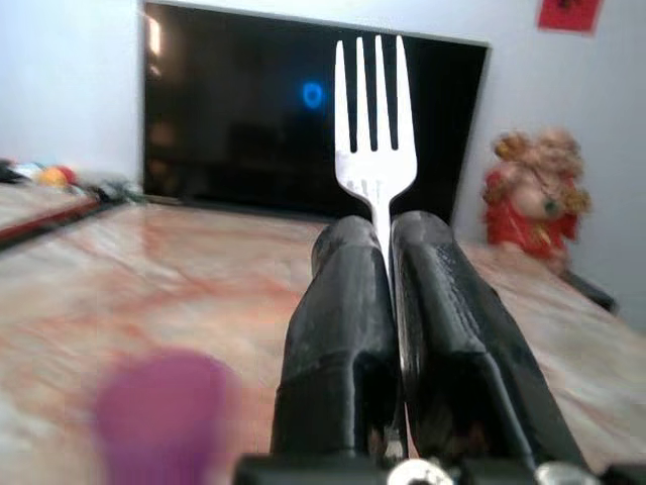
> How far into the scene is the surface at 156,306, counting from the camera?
The camera is 48 cm from the surface at 156,306.
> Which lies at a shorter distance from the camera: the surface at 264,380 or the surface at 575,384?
The surface at 264,380 is closer to the camera.
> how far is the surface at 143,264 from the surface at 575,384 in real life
I get 57 cm.
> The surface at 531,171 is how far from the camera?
It's roughly 132 cm from the lens.
